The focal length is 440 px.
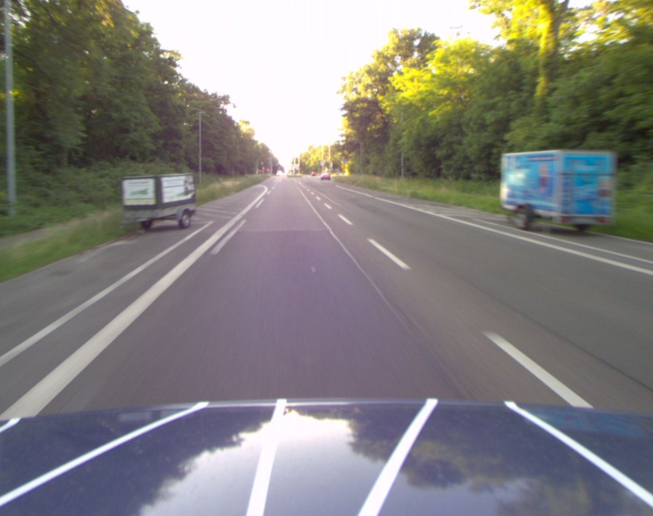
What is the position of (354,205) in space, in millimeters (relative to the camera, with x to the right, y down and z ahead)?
(1228, -2509, 21109)

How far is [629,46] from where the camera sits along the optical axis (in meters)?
23.2

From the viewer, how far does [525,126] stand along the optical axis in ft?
77.6

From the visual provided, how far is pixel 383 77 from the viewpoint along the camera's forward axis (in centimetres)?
5625

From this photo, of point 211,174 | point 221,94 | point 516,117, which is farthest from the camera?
point 221,94

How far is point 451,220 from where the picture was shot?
15.9m

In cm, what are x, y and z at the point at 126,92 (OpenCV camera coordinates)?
(-1748, -1425, 3532)

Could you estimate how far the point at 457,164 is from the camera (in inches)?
1333

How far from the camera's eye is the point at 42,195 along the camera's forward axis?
1796 centimetres

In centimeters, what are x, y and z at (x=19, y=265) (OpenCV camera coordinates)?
(-571, 15, 787)

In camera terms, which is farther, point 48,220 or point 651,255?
point 48,220

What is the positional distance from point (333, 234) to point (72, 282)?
254 inches

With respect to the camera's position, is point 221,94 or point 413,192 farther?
point 221,94

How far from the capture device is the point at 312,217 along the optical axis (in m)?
15.9

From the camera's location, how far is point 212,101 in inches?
2428

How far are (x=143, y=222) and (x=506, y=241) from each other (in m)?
9.27

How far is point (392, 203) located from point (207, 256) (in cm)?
1600

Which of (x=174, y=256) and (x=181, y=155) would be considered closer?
(x=174, y=256)

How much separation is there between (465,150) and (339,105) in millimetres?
32256

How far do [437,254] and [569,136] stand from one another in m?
18.1

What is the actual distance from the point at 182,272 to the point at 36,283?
235cm

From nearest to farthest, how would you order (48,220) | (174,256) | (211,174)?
(174,256) → (48,220) → (211,174)

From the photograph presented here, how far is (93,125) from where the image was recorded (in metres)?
33.2
